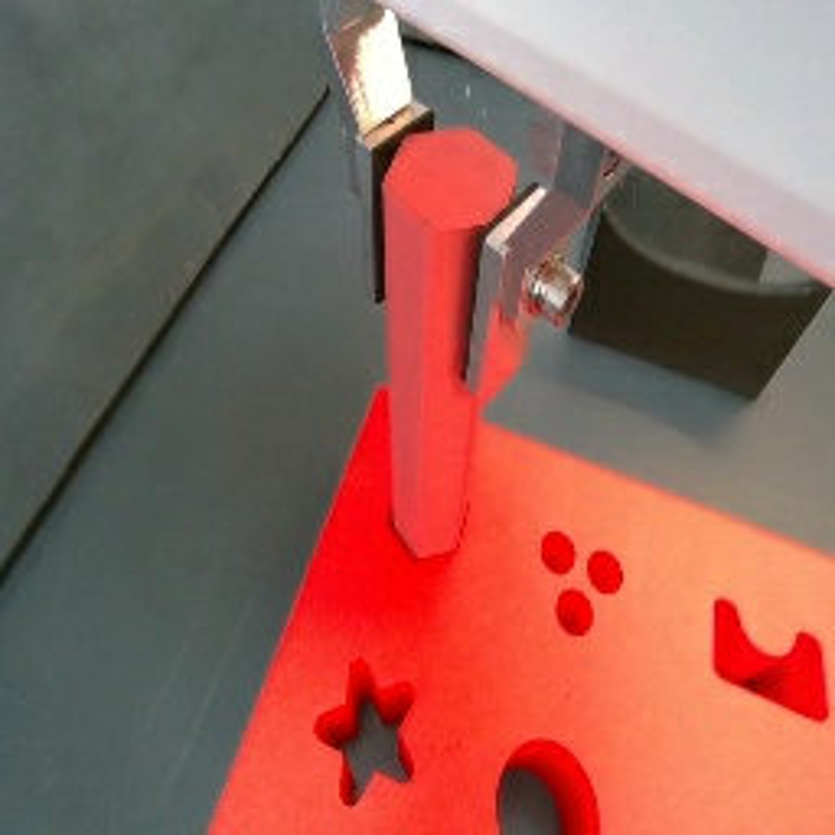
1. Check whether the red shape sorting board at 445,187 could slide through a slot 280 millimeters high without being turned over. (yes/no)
yes
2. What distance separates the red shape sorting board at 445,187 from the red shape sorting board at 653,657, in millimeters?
163 millimeters
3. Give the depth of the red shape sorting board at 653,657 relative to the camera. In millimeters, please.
199 millimeters
